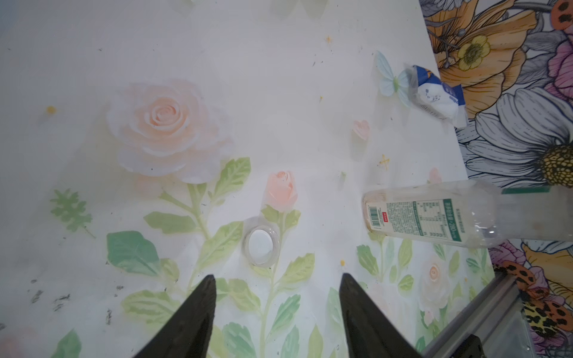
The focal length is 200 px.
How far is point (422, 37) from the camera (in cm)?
45.7
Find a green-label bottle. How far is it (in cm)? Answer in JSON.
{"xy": [434, 221], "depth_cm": 21.6}
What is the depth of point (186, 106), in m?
0.23
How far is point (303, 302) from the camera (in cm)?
24.5
